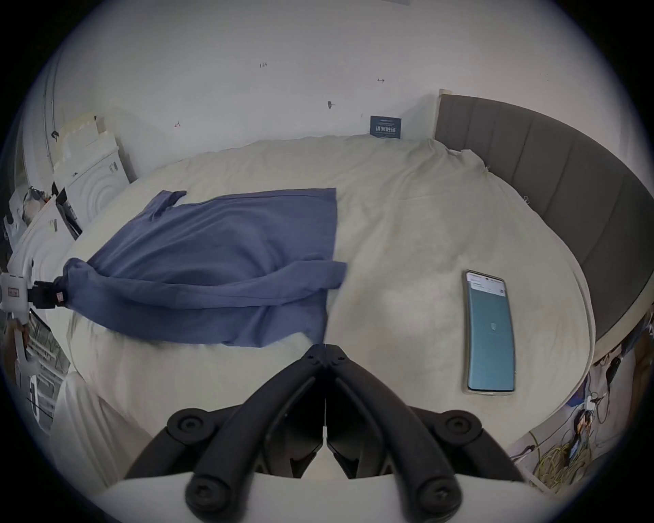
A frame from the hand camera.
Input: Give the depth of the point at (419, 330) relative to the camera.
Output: Along the camera's viewing axis, the point at (419, 330) is 184 mm out.
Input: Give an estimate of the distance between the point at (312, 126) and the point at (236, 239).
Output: The estimated distance from the point at (236, 239) to the point at (312, 126) is 942 mm.
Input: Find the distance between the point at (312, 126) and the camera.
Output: The estimated depth of the point at (312, 126) from the camera is 891 mm.
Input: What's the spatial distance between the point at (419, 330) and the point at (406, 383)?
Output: The distance separating the point at (419, 330) and the point at (406, 383) is roughly 59 mm.
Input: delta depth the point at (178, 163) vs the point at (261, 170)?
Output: The distance from the camera to the point at (178, 163) minus the distance to the point at (261, 170) comes out to 324 mm.
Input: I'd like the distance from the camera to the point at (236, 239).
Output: The picture puts the point at (236, 239) at a depth of 271 mm.
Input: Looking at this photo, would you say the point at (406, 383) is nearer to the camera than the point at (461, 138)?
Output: Yes.
